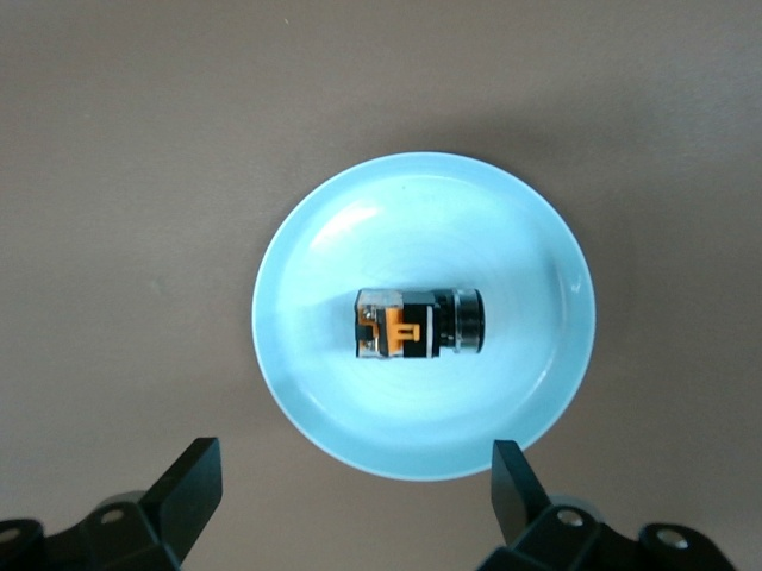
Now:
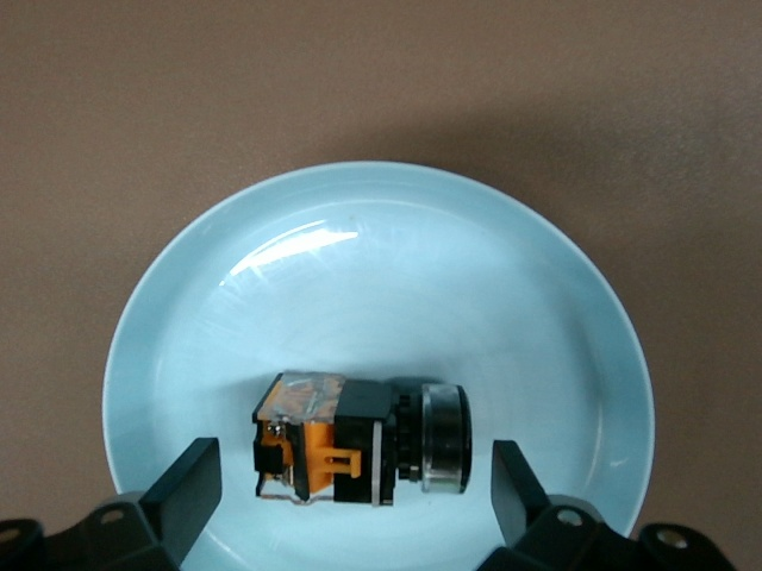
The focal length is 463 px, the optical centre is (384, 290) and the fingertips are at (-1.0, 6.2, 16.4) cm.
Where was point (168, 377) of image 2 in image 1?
[289, 297]
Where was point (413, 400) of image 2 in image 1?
[448, 298]
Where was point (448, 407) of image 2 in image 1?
[470, 300]
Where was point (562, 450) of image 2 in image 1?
[540, 332]
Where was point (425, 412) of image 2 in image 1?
[456, 304]
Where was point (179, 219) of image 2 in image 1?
[291, 193]
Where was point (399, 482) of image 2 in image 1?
[441, 346]
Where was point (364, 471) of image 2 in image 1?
[421, 336]
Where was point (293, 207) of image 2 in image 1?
[366, 183]
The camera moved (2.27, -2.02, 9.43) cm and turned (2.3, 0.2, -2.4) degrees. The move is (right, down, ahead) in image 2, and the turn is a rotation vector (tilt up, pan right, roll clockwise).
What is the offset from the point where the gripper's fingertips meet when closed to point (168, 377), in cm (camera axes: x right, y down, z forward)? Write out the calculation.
Same point in image 1: (289, 297)
Lens distortion: small
Without the rotation = (289, 297) rotated by (-2.3, -0.2, 2.4) degrees = (287, 312)
Shift in x = 287 - 168 = 119 px
Pixels from centre = 287 - 384 = -97 px
Depth = (focal length * move right - pixels from centre * move ahead) / shift = (463 * 2.27 - (-97) * 9.43) / 119 = (1051.01 - (-914.71)) / 119 = 1965.72 / 119 = 16.5 cm
Right of the camera = (x - centre x) * depth / focal length = (168 - 384) * 16.5 / 463 = -7.7 cm
Down from the camera = (y - centre y) * depth / focal length = (377 - 290) * 16.5 / 463 = 3.1 cm
Offset = (right, down, depth) - fingertips = (-7.7, 3.1, 16.5) - (-1.0, 6.2, 16.4) = (-6.7, -3.1, 0.1) cm
Would closing now pinch that exact spot? no
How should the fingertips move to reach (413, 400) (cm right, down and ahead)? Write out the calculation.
Same point in image 1: (448, 298)
Lens distortion: small
Without the rotation = (448, 298) rotated by (-2.3, -0.2, 2.4) degrees = (446, 319)
Shift in y = 319 - 400 = -81 px
Pixels from centre = 319 - 290 = 29 px
Depth = (focal length * move down - pixels from centre * move ahead) / shift = (463 * (-2.02) - 29 * 9.43) / (-81) = (-935.26 - 273.47) / (-81) = -1208.73 / (-81) = 14.9 cm
Right of the camera = (x - centre x) * depth / focal length = (413 - 384) * 14.9 / 463 = 0.9 cm
Down from the camera = (y - centre y) * depth / focal length = (400 - 290) * 14.9 / 463 = 3.5 cm
Offset = (right, down, depth) - fingertips = (0.9, 3.5, 14.9) - (-1.0, 6.2, 16.4) = (1.9, -2.7, -1.5) cm
Would closing now pinch that exact spot? no
